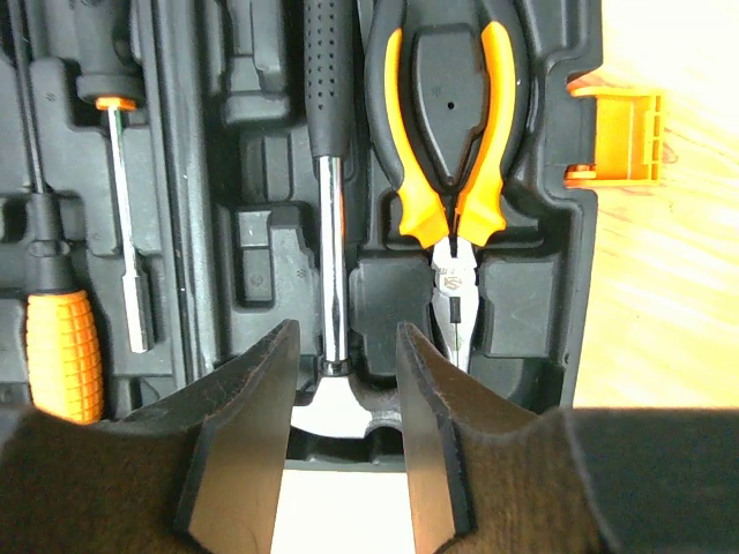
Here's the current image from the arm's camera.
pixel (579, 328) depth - 16.2 cm
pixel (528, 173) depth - 15.9 cm
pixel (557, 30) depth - 15.2 cm
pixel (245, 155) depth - 19.1 cm
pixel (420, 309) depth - 17.4 cm
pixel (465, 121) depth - 16.7 cm
